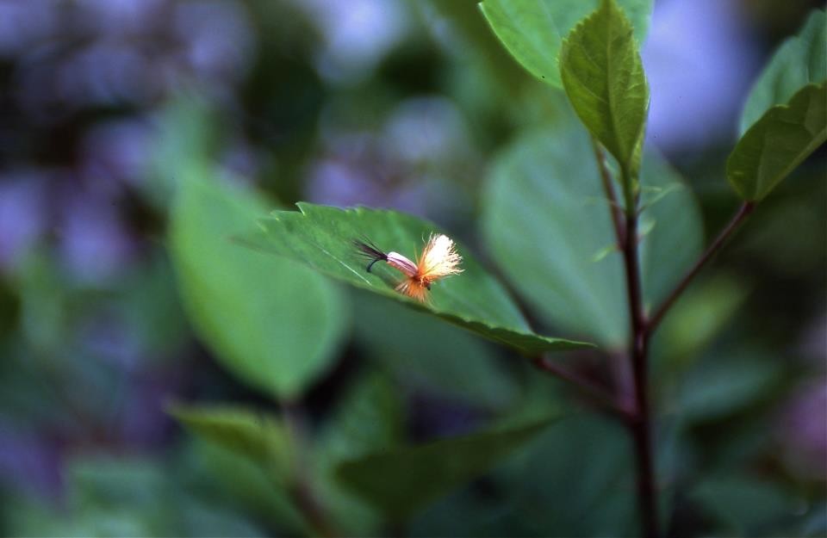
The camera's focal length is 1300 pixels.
Input: need distance point (611, 110) to the plant stem @ (699, 265)
1: 3 centimeters
2: 1 centimeter
Output: 1: 3 centimeters
Input: From this vantage point, how far off is the orange humpy fly @ (420, 269)?
1: 42 centimeters
2: 11 centimeters
3: 80 centimeters
4: 22 centimeters
Output: 4: 22 centimeters
Input: How far off is the plant stem @ (699, 265) from whoever took this picture?
1: 6 centimeters
2: 11 centimeters
3: 22 centimeters
Output: 3: 22 centimeters
Input: What distance separates point (319, 246) from the camera?
1: 20 centimeters
2: 11 centimeters
3: 6 centimeters
Output: 1: 20 centimeters
Input: What distance is point (780, 83) from the camera at?
1: 14 centimeters
2: 23 centimeters
Output: 2: 23 centimeters
Input: Give me the range from the camera to point (611, 110).
1: 13 centimeters
2: 32 centimeters
3: 21 centimeters
Output: 3: 21 centimeters
Input: What's the camera depth reading for point (615, 61)?
1: 11 centimeters
2: 20 centimeters
3: 6 centimeters
Output: 2: 20 centimeters
